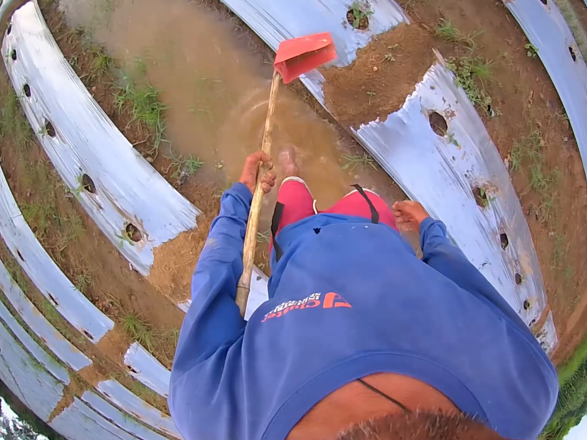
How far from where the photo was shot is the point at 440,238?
1.705ft

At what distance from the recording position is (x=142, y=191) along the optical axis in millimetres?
1128

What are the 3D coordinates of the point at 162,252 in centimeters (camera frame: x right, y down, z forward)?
(-65.4, 17.0, 119.7)

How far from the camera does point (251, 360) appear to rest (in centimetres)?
23.5

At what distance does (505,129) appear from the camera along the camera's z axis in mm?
1115

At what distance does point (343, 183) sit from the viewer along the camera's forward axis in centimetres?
128.7

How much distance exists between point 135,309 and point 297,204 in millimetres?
1683

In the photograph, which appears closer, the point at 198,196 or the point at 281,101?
the point at 281,101

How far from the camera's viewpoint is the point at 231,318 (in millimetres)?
348

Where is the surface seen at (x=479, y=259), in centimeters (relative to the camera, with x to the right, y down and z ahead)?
(107.3, 25.0, 123.6)

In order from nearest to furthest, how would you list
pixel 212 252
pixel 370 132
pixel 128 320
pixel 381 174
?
pixel 212 252, pixel 370 132, pixel 381 174, pixel 128 320

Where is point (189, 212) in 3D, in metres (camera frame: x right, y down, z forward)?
(-0.516, -0.034, 1.234)

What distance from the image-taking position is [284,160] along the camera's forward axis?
47.66 inches

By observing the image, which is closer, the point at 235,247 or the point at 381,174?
the point at 235,247

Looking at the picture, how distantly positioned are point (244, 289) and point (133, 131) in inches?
46.01

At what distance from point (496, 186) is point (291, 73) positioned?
45.63 inches

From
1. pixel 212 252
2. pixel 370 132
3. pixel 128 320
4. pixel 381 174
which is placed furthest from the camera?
pixel 128 320

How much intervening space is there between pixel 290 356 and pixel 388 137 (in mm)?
1054

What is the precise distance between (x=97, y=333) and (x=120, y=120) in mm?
1653

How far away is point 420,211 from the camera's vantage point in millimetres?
610

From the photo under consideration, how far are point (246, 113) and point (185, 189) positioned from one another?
48.2 centimetres

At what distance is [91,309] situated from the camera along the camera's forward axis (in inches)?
57.11

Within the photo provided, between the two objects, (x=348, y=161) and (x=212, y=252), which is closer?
(x=212, y=252)
